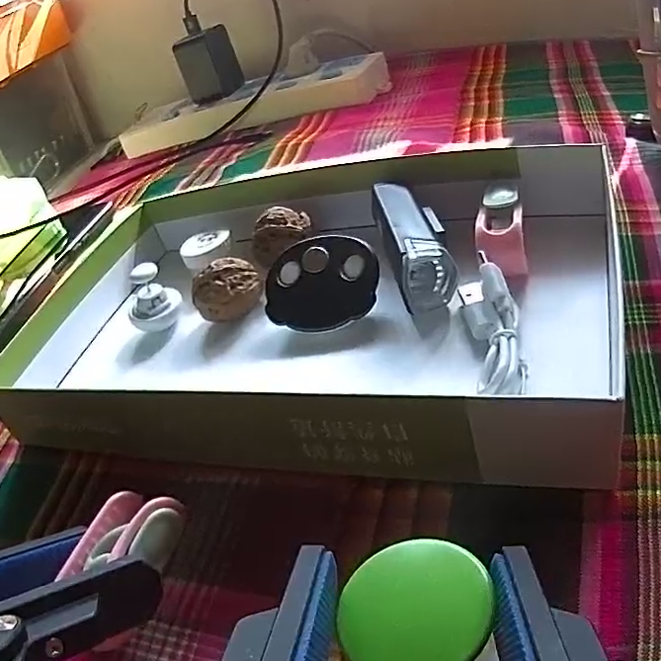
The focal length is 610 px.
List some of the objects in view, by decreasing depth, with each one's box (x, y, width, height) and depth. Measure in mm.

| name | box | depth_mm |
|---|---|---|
| black power adapter | [172, 13, 73, 92] | 456 |
| white power strip | [120, 52, 270, 106] | 425 |
| brown walnut | [252, 207, 59, 62] | 255 |
| white plastic knob | [130, 283, 53, 48] | 253 |
| brown walnut | [191, 257, 73, 65] | 241 |
| black oval object | [265, 234, 115, 99] | 231 |
| pink small bottle | [475, 183, 53, 99] | 219 |
| white cable | [459, 259, 68, 136] | 206 |

